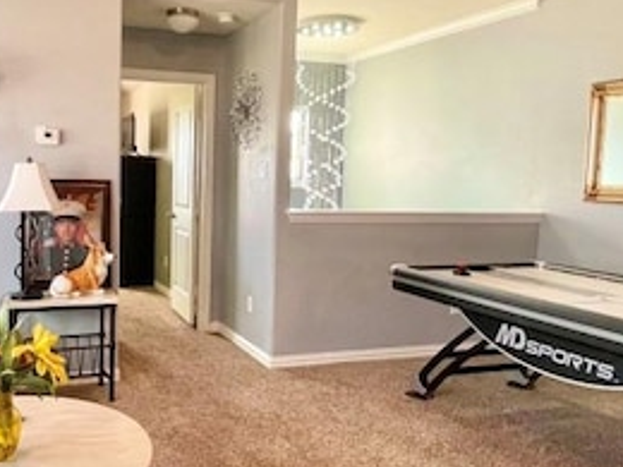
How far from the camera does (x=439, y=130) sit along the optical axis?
19.4 feet

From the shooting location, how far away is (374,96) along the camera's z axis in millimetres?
6751

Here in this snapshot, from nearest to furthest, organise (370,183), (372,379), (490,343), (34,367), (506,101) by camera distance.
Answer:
(34,367), (490,343), (372,379), (506,101), (370,183)

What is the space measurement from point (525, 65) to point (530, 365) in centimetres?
282

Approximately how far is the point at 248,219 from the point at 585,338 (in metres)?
2.40

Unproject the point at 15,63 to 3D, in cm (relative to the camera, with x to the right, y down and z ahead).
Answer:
(-162, -93, 330)

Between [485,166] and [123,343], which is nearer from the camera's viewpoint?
[123,343]

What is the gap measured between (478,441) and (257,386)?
1.21 metres

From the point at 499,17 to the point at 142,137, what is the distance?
3896 millimetres

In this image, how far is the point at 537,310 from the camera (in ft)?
9.43

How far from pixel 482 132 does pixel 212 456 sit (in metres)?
3.62

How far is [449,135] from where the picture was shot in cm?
581

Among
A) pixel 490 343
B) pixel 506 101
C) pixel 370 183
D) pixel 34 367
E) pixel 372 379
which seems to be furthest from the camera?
pixel 370 183

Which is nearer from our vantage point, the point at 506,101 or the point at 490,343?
the point at 490,343

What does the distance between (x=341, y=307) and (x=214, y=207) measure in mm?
1303

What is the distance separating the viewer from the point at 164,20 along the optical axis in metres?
4.35

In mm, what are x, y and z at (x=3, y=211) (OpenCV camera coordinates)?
(-1626, -112, 3197)

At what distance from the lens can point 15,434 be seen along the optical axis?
1664 millimetres

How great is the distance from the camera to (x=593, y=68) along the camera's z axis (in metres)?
4.61

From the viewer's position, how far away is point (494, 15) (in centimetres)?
529

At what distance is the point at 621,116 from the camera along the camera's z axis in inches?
175

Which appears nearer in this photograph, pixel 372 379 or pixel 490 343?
pixel 490 343

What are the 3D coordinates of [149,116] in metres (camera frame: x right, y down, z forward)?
(-1.83, -1.30, 7.00)
